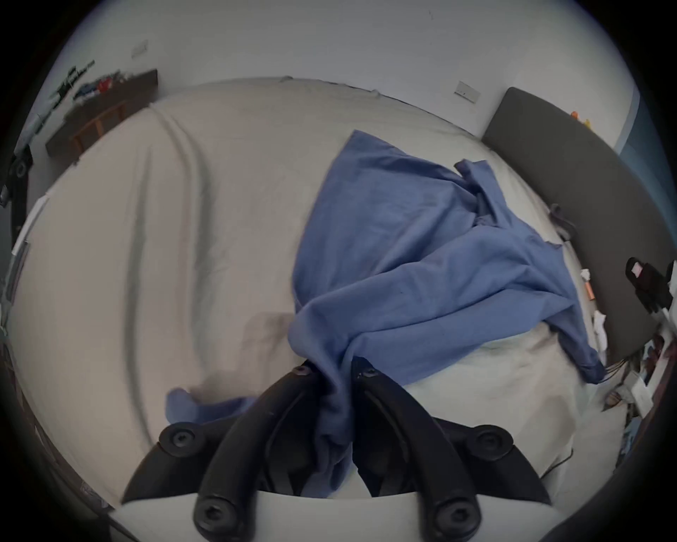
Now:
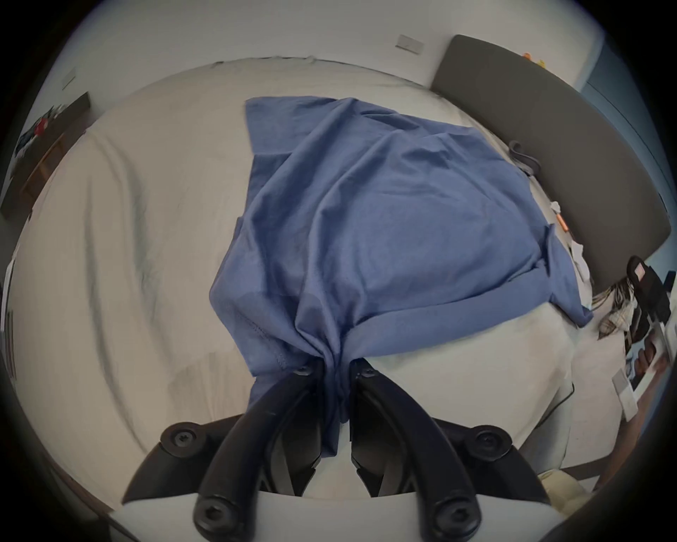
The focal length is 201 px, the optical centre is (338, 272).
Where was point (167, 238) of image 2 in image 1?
[232, 237]
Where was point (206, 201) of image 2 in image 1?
[279, 212]
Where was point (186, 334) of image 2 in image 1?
[238, 343]
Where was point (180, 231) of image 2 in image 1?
[247, 234]
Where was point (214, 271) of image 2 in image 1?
[281, 286]
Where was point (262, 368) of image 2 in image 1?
hidden
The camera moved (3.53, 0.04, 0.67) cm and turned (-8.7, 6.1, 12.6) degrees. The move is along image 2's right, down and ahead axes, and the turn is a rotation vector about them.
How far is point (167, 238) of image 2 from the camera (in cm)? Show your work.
Same point in image 1: (232, 237)
Lens distortion: too large to triangulate
Depth by eye ≈ 12.8 cm
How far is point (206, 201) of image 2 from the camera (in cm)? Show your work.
Same point in image 1: (279, 212)
Lens distortion: too large to triangulate
Depth by eye ≈ 15.0 cm
